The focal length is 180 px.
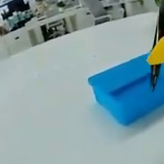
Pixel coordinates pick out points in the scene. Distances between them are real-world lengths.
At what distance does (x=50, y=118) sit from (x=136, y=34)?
556 millimetres

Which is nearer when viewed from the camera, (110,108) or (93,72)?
(110,108)

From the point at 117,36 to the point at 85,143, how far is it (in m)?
0.60

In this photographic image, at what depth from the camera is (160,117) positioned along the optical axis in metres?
0.28

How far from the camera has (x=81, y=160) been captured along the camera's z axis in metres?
0.25

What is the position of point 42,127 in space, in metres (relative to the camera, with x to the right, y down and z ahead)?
(-0.084, 0.093, 0.353)

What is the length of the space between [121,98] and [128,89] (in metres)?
0.03

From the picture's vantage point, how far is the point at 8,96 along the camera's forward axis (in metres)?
0.54

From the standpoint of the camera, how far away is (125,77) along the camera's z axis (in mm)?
384

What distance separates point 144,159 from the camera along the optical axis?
21.7 cm

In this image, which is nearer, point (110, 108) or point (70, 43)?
point (110, 108)

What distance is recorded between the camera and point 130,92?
1.190 ft

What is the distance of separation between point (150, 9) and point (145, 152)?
3000 mm

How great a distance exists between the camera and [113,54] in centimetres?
59.1

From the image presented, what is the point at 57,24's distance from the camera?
4.69m

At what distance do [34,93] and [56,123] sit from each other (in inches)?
7.16

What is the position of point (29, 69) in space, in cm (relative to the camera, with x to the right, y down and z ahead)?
(-22.2, -5.4, 71.3)

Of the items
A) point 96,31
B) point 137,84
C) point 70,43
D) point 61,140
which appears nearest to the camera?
point 61,140

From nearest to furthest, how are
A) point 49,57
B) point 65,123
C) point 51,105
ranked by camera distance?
point 65,123
point 51,105
point 49,57

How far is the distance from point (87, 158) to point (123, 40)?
1.841 feet

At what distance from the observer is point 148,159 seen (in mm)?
215

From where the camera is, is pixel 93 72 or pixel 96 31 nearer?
pixel 93 72

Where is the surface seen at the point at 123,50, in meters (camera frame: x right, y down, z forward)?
(0.146, -0.114, 0.600)
